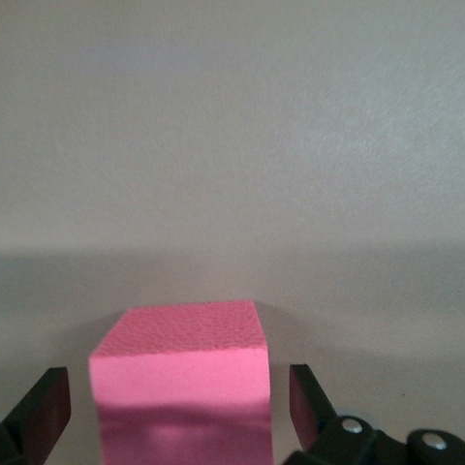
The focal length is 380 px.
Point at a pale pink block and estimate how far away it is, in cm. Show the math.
Position in the image: (180, 377)
Opposite edges: (93, 391), (268, 382)
Size in the image = sqrt((268 - 93)^2 + (391 - 382)^2) = 175 px
Physical size ≈ 5.8 cm
Distance from the camera = focal length * physical size / size in the image = 380 * 5.8 / 175 = 12.6 cm
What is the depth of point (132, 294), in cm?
18.4
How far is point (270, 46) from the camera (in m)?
0.171
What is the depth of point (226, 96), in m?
0.174
